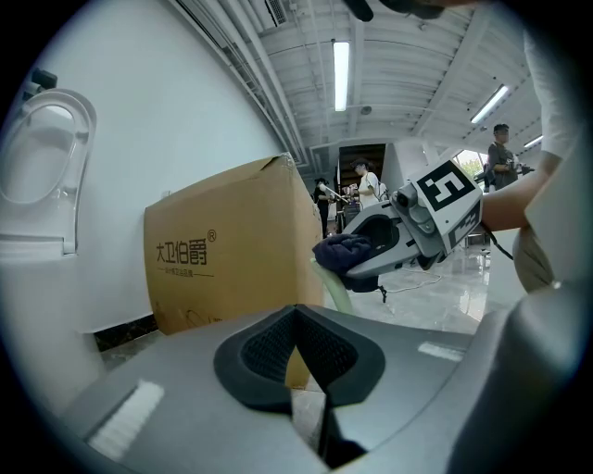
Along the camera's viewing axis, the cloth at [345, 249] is 17 cm out.
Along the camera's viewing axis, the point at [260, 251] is 31 cm out.
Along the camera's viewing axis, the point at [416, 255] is 13 cm out.
